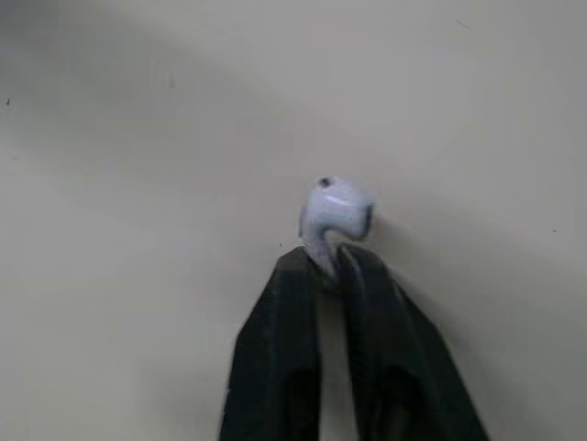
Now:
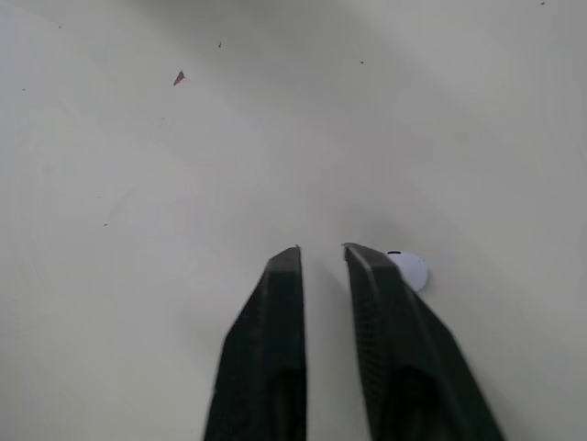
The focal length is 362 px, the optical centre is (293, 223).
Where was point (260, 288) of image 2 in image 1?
on the gripper
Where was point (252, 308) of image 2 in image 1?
on the gripper
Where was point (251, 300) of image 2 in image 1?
on the gripper
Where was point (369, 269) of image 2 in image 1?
on the gripper
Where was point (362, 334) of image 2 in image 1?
on the gripper
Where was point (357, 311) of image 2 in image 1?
on the gripper
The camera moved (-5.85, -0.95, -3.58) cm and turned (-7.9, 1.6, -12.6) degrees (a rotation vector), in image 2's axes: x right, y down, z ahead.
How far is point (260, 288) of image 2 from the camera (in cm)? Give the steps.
Same point in image 1: it moves with the camera, so can't triangulate
Estimated depth ≈ 7.5 cm
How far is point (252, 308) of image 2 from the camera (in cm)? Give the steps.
Same point in image 1: it moves with the camera, so can't triangulate
Estimated depth ≈ 7.1 cm
